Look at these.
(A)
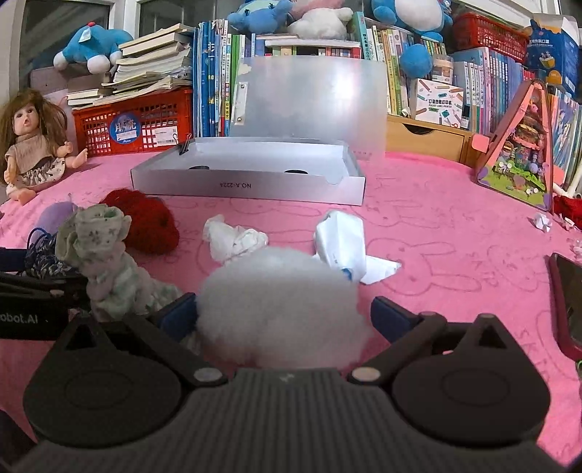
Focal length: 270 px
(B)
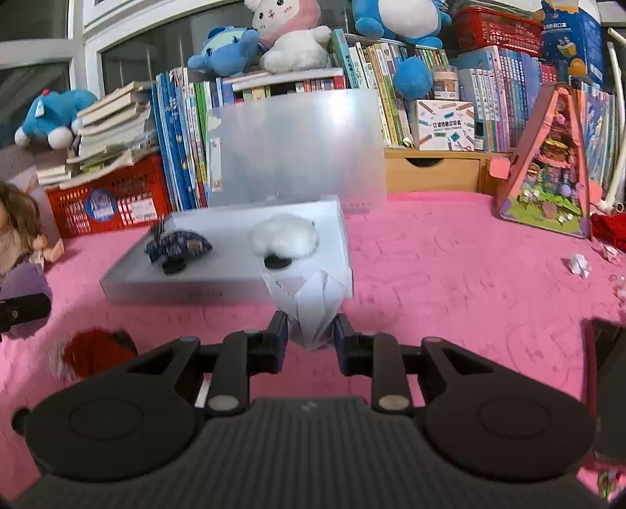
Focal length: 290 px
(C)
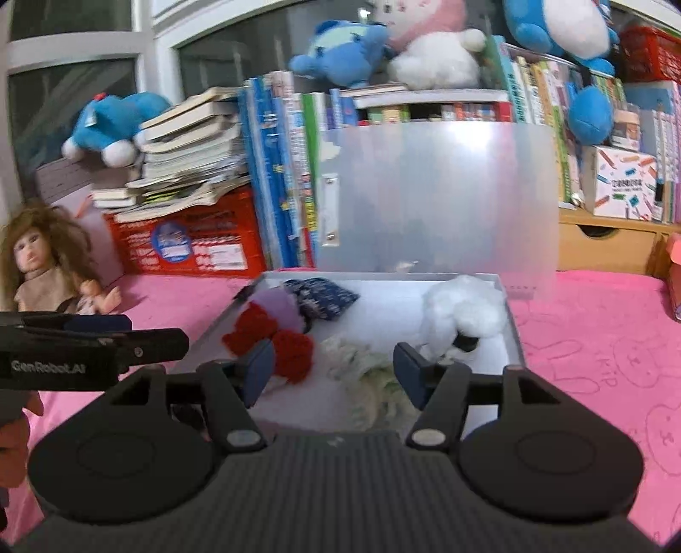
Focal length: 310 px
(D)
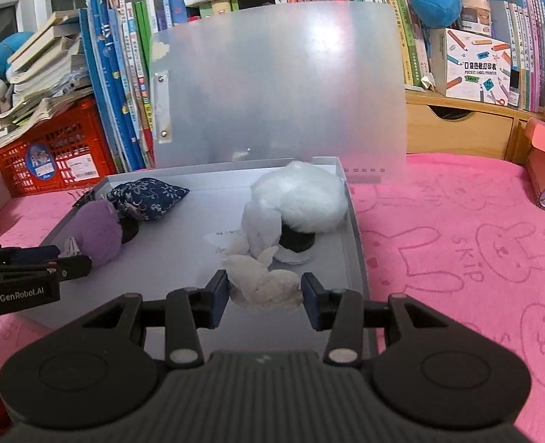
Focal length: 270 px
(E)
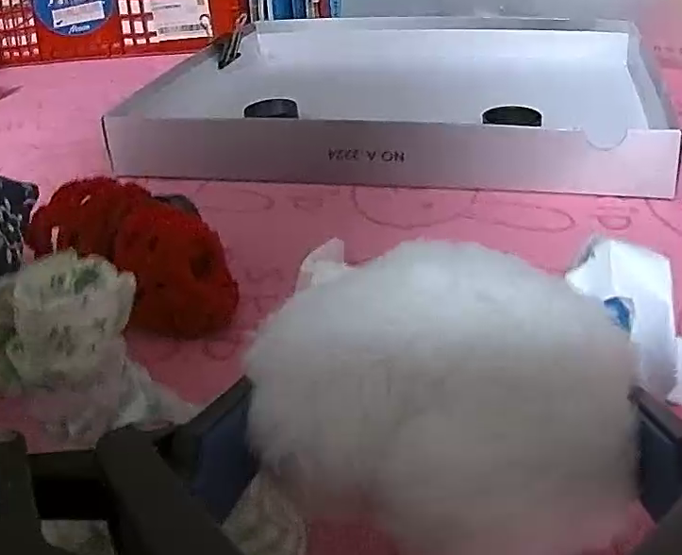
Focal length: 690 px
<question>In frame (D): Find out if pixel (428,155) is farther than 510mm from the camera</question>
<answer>nope</answer>
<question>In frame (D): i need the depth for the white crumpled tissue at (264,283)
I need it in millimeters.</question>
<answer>126mm</answer>
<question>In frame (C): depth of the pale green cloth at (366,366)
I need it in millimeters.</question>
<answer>185mm</answer>
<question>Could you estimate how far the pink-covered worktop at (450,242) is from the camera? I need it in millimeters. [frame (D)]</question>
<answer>206mm</answer>
